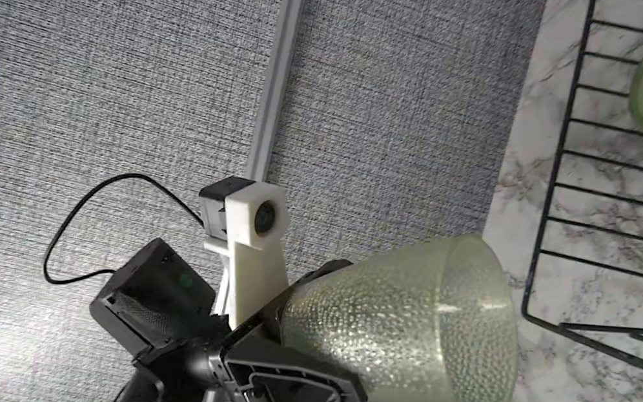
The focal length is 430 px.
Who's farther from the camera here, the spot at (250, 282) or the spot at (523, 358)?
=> The spot at (523, 358).
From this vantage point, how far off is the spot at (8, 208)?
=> 730mm.
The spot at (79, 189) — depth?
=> 733mm.
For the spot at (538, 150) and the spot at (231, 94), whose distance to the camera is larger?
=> The spot at (231, 94).
